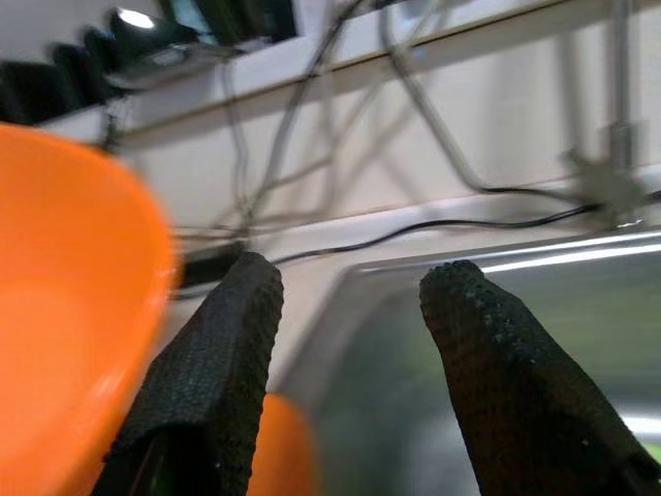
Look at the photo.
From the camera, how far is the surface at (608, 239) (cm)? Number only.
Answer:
33.7
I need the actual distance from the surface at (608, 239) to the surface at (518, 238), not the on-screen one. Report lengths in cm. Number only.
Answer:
7.4
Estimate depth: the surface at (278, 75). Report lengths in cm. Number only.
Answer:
41.7
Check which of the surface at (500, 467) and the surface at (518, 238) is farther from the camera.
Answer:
surface at (518, 238)
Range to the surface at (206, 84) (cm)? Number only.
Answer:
44.6
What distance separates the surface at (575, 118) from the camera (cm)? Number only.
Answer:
38.4
